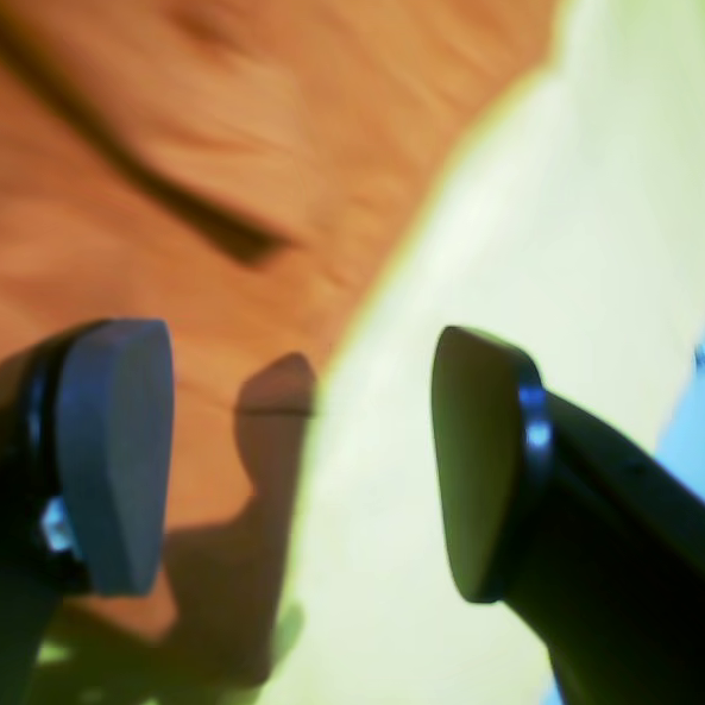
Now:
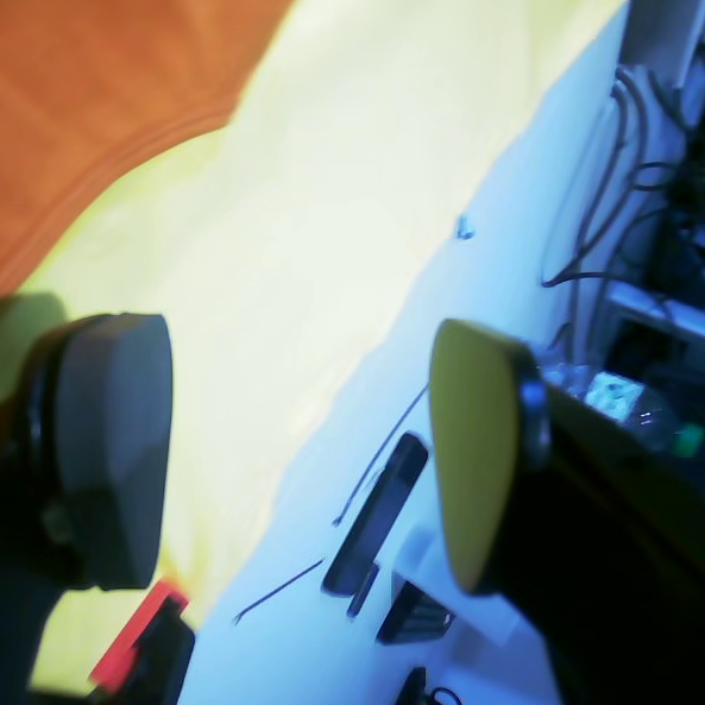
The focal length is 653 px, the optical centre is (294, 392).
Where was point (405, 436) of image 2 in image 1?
hidden
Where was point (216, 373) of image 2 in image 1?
[430, 648]
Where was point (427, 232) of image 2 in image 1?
[663, 375]
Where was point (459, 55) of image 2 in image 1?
[654, 188]
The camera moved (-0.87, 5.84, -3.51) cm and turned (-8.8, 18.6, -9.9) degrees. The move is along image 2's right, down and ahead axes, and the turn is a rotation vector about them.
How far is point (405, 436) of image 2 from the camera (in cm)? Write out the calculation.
Match in image 1: hidden, so can't triangulate
Estimated depth ≈ 48.9 cm
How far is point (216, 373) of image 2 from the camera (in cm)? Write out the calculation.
Match in image 1: (430, 648)
Lens distortion: small
Without the rotation = (430, 648) rotated by (8.8, -18.6, 9.9) degrees = (180, 537)
Disparity in y = 537 - 373 = 164 px
Pixels from centre = 537 - 392 = 145 px
Depth = (focal length × move down - pixels from centre × move ahead) / disparity = (653 × 5.84 - 145 × (-3.51)) / 164 = (3813.52 - (-508.95)) / 164 = 4322.47 / 164 = 26.4 cm
